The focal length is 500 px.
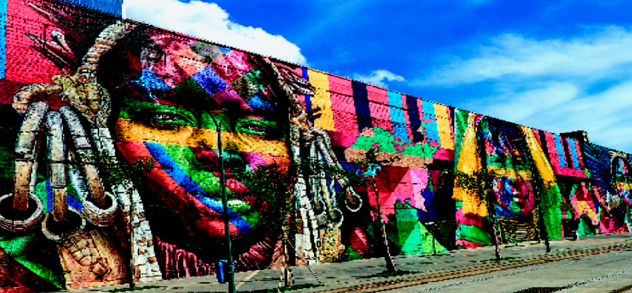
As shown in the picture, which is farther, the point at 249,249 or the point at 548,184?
the point at 548,184

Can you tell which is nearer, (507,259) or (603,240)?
(507,259)

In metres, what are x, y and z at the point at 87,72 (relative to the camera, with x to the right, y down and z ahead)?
(-11.45, -3.69, 25.23)

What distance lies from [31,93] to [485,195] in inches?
1102

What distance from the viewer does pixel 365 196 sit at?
37.9 meters

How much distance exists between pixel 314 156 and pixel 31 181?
59.4 feet

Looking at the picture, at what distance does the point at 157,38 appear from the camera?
28.8 m

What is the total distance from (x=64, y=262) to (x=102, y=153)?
5.30 meters

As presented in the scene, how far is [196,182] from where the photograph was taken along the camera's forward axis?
28126mm

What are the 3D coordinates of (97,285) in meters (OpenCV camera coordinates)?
(-10.14, 6.45, 23.42)

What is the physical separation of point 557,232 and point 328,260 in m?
37.4

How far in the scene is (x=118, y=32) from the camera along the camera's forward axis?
88.7 feet

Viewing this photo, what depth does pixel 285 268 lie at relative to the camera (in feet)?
66.8

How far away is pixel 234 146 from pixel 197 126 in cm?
270

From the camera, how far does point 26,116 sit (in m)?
22.8

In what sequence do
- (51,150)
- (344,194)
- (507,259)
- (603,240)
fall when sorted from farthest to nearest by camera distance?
(603,240)
(344,194)
(507,259)
(51,150)

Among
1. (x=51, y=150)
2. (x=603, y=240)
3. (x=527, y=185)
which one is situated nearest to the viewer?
(x=51, y=150)

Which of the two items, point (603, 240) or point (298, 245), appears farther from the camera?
point (603, 240)

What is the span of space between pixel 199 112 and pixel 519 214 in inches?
1540

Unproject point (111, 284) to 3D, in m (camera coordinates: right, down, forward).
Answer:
(-9.72, 6.56, 23.94)

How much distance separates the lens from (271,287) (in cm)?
2051

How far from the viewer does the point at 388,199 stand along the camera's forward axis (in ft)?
129

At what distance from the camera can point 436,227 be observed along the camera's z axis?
143 ft
